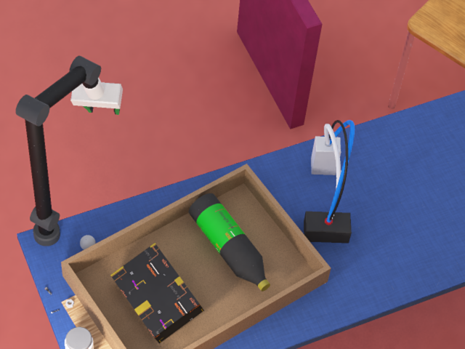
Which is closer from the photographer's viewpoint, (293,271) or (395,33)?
(293,271)

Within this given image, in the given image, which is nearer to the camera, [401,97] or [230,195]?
[230,195]

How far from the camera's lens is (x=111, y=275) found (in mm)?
3302

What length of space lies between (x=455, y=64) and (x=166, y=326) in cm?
204.4

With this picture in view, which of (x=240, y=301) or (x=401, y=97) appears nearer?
(x=240, y=301)

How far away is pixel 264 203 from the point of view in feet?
11.46

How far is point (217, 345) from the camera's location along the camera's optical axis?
326.3 centimetres

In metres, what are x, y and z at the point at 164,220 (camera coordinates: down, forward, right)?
(0.128, 3.441, -0.188)

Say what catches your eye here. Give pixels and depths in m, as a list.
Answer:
- ball [87, 241]: 3.376 m
- bottle [229, 240]: 3.352 m

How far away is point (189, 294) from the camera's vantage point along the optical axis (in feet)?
10.62

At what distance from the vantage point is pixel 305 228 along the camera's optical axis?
11.294ft

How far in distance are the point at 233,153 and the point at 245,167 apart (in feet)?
3.22

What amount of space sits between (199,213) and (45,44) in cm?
156.2

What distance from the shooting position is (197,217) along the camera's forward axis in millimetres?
3412

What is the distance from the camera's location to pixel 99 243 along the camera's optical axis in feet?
10.95

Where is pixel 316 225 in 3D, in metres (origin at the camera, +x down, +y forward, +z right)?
(0.141, 3.428, 0.232)

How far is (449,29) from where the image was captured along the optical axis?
167.95 inches

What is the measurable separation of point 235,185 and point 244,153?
957mm
